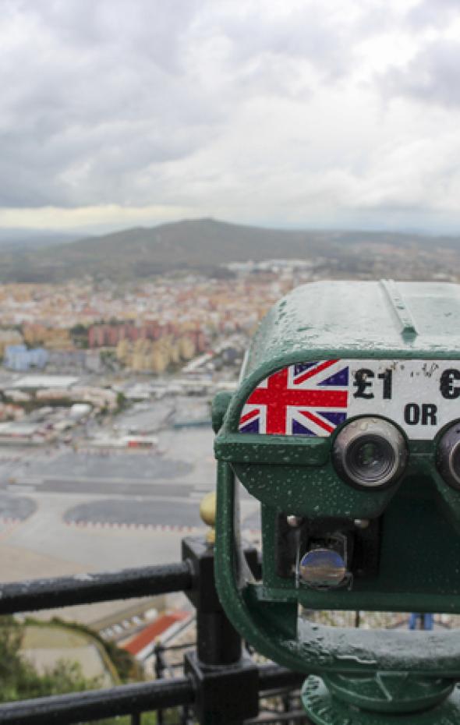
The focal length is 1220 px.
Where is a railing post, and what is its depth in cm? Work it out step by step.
Location: (217, 648)
Opposite edges: (198, 537), (231, 724)
Apparent span = √((231 - 198)² + (724 - 537)²) = 190 px
Actual span ≈ 23.0 cm
Distance = focal length · actual span / apparent span = 1220 · 23.0 / 190 = 147.7 cm
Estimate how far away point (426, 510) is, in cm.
139.5
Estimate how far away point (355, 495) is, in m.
1.359
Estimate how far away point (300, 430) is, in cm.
136.2
